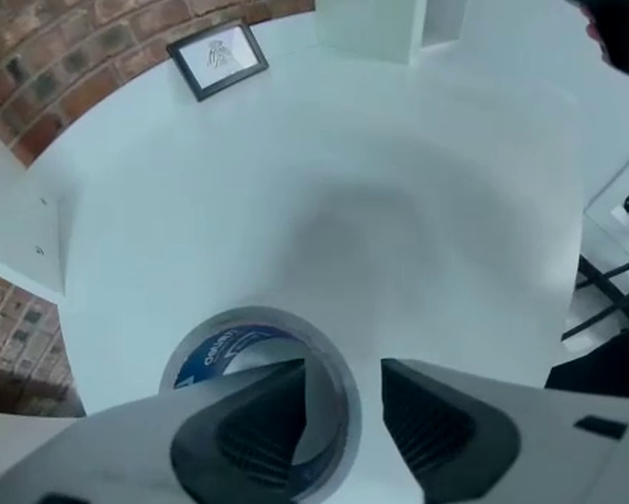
Q: Can you estimate how far the white desk @ (x=449, y=189) is from the spot at (x=272, y=180)?
A: 18.2cm
Q: what depth is the white desk @ (x=449, y=189) at
A: 20.1cm
Q: distance from the spot at (x=546, y=318) to the spot at (x=336, y=321)?
A: 18.6cm
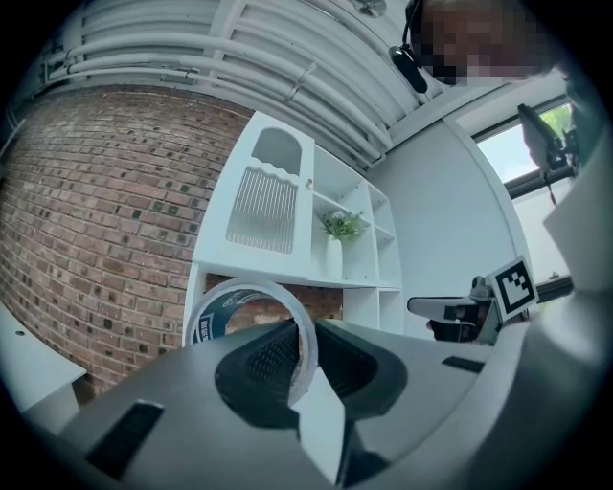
Q: Can you estimate how far the spot at (x=377, y=201) is from the spot at (x=219, y=214)?
A: 104.9cm
Q: what depth is the spot at (x=362, y=259) at
A: 73.5cm
Q: distance from the spot at (x=327, y=122) to the spot at (x=238, y=238)?
A: 134.8cm
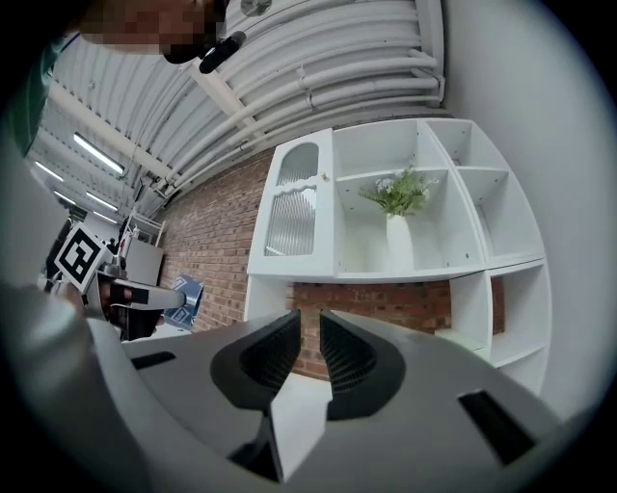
Q: Can you estimate how far the tape @ (x=188, y=294) is from the spot at (x=409, y=165)?
A: 99.9cm
Q: what depth is the spot at (x=254, y=184) at
A: 122.4cm
Q: distance from the spot at (x=189, y=216) to the spot at (x=374, y=214)?
A: 220.4cm
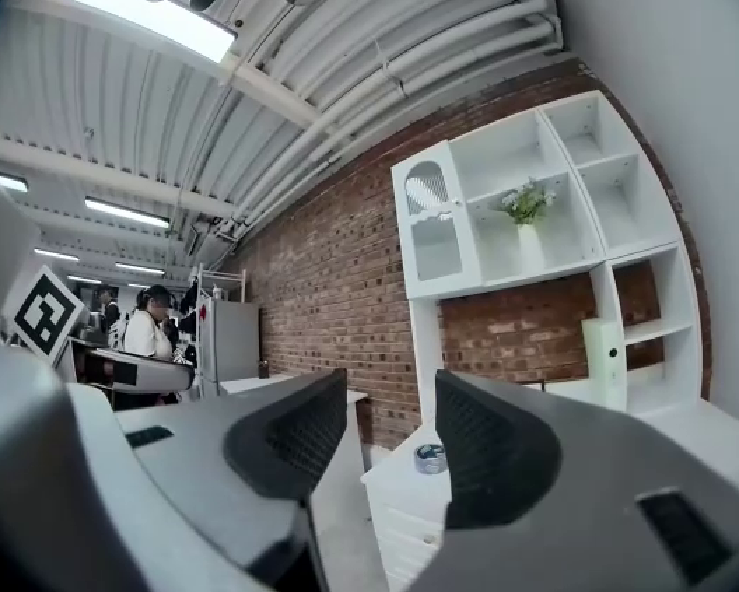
Q: Can you estimate how far the spot at (x=272, y=94) is from the tape @ (x=428, y=458)?
A: 219.5cm
Q: what depth is the spot at (x=367, y=248) at
A: 145.5cm
Q: distance from the spot at (x=421, y=161) to the spot at (x=385, y=87)?
A: 81.4cm
